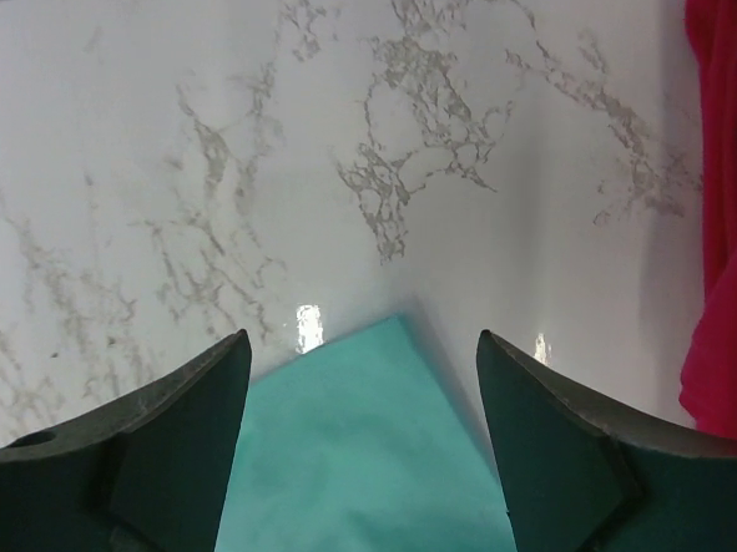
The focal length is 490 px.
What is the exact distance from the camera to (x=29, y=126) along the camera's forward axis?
0.810 feet

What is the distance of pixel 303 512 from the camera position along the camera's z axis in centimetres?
24.0

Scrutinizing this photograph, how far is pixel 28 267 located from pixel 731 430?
31.7 cm

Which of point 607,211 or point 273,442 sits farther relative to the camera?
point 273,442

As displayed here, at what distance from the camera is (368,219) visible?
216 millimetres

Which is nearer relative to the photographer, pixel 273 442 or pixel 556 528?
pixel 556 528

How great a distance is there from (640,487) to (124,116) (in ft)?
0.835

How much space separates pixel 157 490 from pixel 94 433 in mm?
17

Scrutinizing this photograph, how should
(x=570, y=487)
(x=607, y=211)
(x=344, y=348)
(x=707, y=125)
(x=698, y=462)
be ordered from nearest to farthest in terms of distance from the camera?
1. (x=698, y=462)
2. (x=570, y=487)
3. (x=707, y=125)
4. (x=607, y=211)
5. (x=344, y=348)

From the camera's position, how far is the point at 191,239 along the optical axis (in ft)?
0.771

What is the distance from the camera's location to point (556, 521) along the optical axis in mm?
89

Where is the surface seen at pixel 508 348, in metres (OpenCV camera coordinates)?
(0.037, 0.019, 0.130)

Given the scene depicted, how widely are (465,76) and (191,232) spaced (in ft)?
0.472

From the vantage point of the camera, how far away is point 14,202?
0.833 ft

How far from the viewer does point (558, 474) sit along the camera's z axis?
8.8 cm

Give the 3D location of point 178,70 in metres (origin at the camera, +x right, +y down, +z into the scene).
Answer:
(-0.089, -0.096, 0.227)

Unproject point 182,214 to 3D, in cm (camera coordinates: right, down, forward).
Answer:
(-9.0, -2.9, 23.5)

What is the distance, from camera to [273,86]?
0.218m

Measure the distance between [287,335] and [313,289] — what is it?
0.026 m

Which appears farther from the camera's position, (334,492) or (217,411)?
(334,492)

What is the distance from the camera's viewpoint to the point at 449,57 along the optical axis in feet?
0.661

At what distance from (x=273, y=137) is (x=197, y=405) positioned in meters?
0.147

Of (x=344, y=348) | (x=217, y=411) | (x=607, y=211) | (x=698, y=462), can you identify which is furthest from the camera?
(x=344, y=348)
